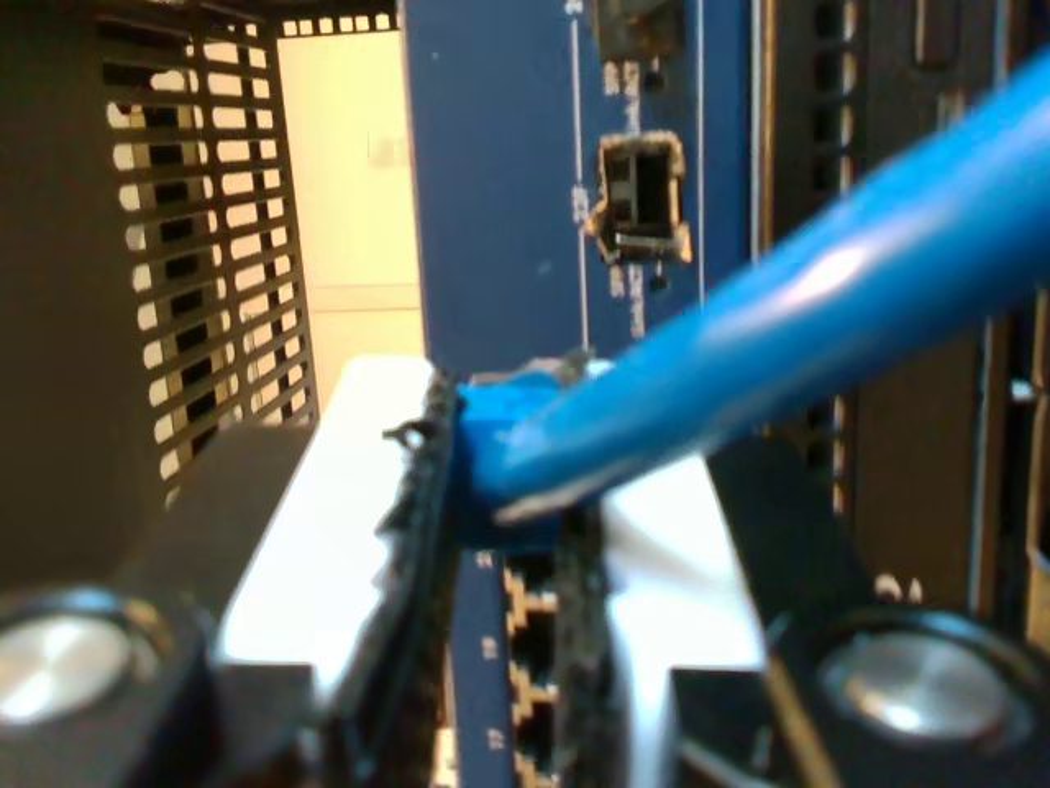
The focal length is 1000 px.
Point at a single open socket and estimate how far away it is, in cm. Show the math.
Position in the image: (640, 197)
Opposite edges: (629, 133), (639, 264)
Size in the image = √((639 − 629)² + (264 − 133)²) = 131 px
Real size ≈ 1.6 cm
Distance from the camera = focal length × real size / size in the image = 1000 × 1.6 / 131 = 12.2 cm
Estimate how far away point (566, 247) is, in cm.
12.8
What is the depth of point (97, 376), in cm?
33.1
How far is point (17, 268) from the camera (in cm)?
29.1
